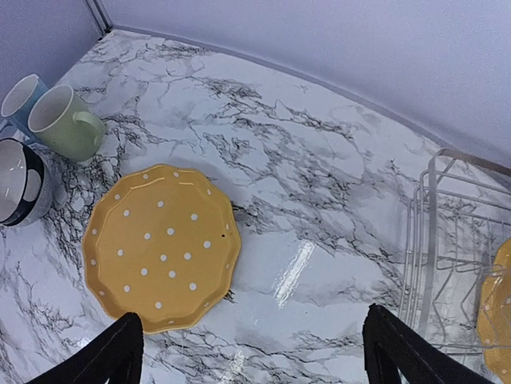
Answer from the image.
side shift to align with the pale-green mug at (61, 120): left by 23.2cm
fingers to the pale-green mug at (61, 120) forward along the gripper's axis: 22.9cm
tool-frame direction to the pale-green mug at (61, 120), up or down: up
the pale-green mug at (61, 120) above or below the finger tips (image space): above
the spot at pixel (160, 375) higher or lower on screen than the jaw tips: lower
